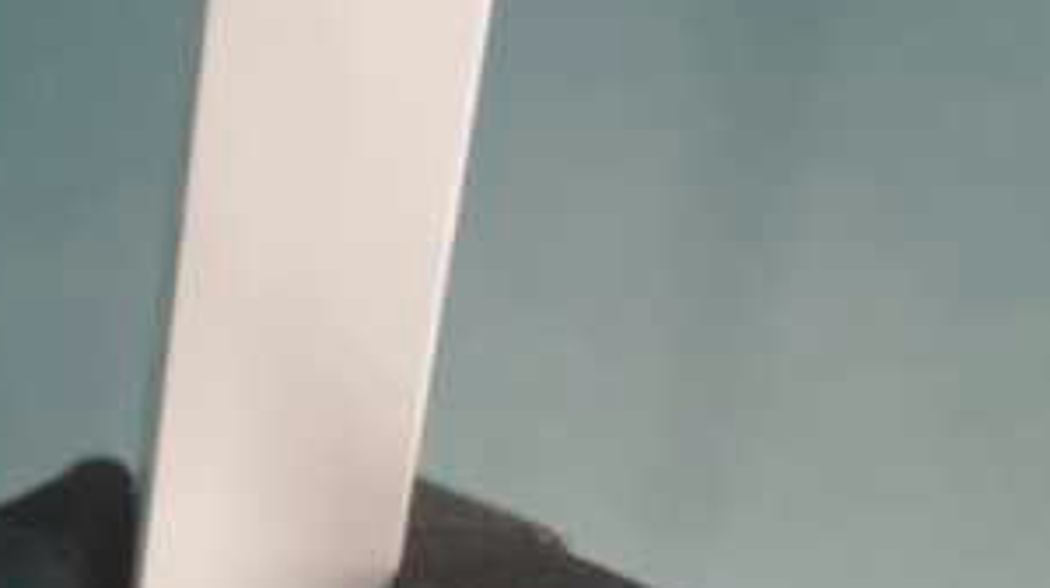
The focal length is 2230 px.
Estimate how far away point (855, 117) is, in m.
0.366
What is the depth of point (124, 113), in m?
0.364
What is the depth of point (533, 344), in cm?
38.1
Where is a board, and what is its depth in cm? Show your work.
Position in the image: (341, 274)
Edges: (171, 344), (428, 374)
Span in pixels = √((428 − 171)² + (374 − 344)²) = 259 px
Real span ≈ 1.4 cm
Depth = focal length × real span / span in pixels = 2230 × 1.4 / 259 = 12.1 cm
